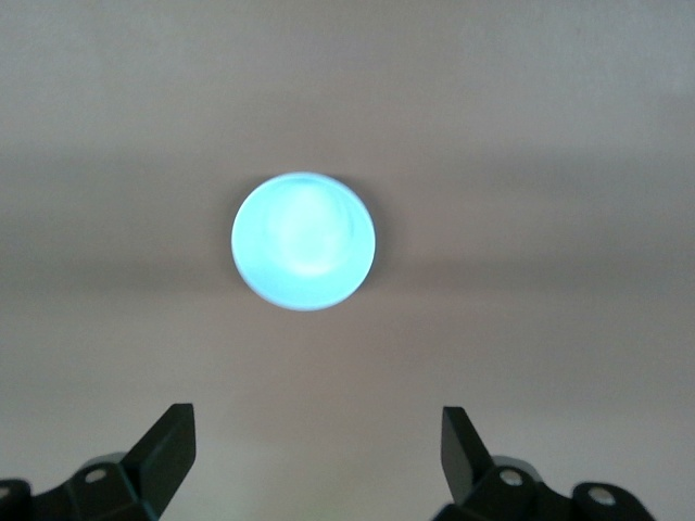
* **lateral correction for the blue bowl near column 304, row 241:** 30mm to the left.
* **the blue bowl near column 304, row 241 forward distance from tips along the approach axis:** 239mm.
* **Tool tip up/down in camera frame to the blue bowl near column 304, row 241:** Up.
